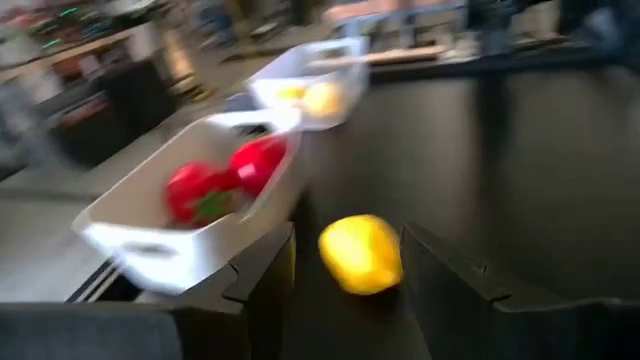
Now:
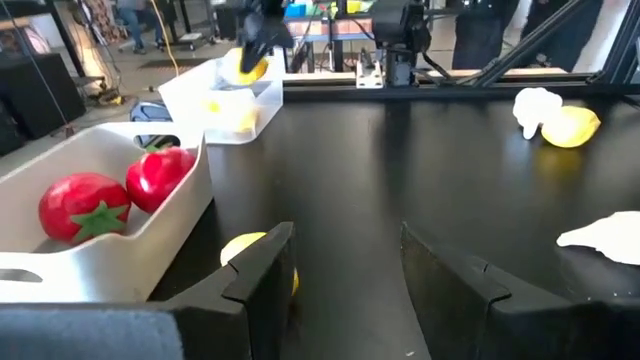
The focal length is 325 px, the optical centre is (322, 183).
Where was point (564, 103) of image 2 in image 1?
out of view
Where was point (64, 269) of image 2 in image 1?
[193, 247]
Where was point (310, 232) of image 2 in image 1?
[408, 216]
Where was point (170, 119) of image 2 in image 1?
[259, 108]
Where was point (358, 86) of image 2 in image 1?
[446, 60]
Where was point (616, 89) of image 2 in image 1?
out of view
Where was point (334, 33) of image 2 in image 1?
[410, 7]
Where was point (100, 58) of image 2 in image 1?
[188, 58]
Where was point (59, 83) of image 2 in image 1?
[154, 85]
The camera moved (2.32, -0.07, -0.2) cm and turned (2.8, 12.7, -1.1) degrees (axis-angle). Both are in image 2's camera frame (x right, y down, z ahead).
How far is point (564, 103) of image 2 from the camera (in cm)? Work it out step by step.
In image 1: out of view, so can't triangulate
Depth ≈ 53.4 cm
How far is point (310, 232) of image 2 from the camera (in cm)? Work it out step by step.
In image 1: (408, 216)
Lens distortion: small
Corrected for the turn = (408, 216) rotated by (-2.8, -12.7, 1.1) degrees = (334, 232)
Parallax in x = 334 - 310 = 24 px
Pixels from centre = 334 - 322 = 12 px
Depth = (focal length · move right - pixels from centre · move ahead) / parallax = (325 · 2.32 - 12 · (-0.2)) / 24 = (754 - (-2.4)) / 24 = 756.4 / 24 = 31.5 cm
